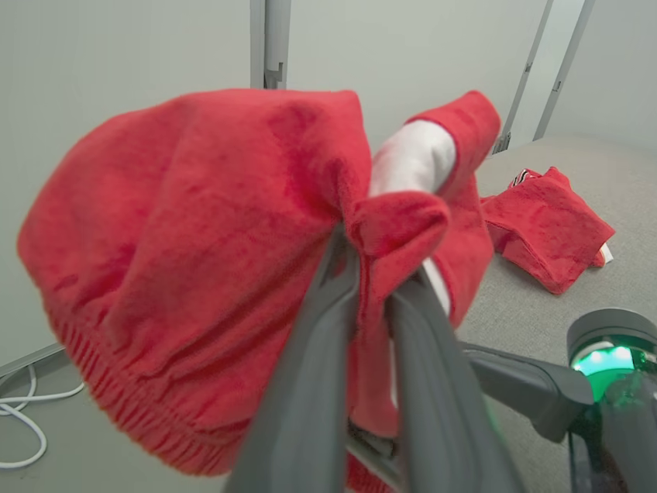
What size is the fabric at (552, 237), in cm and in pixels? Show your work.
Actual size ≈ 13.2 cm
Endpoints: (507, 187), (583, 272)
Size in the image = sqrt((583 - 507)^2 + (272 - 187)^2) = 114 px
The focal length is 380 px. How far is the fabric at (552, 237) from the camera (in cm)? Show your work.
Depth = focal length * actual size / size in the image = 380 * 13.2 / 114 = 44.0 cm
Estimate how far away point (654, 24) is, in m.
1.10
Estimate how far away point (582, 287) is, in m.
0.45
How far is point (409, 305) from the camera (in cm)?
7.5
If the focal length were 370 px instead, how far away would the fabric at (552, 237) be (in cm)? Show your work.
Depth = focal length * actual size / size in the image = 370 * 13.2 / 114 = 42.8 cm
